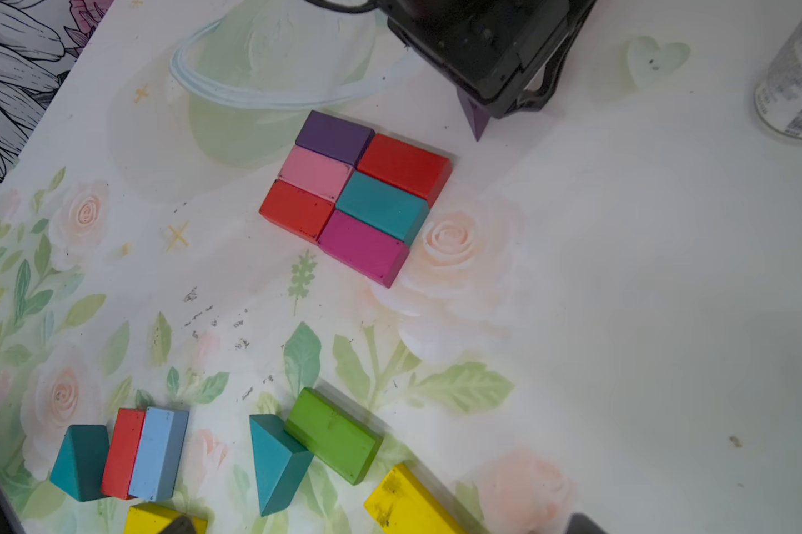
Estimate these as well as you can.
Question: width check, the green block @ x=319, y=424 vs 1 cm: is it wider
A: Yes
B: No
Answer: A: Yes

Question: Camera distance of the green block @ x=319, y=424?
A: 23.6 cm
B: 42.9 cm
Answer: A: 23.6 cm

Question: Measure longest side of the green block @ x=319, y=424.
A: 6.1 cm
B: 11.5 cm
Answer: A: 6.1 cm

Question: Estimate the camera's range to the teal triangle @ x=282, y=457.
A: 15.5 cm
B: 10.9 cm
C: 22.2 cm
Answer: C: 22.2 cm

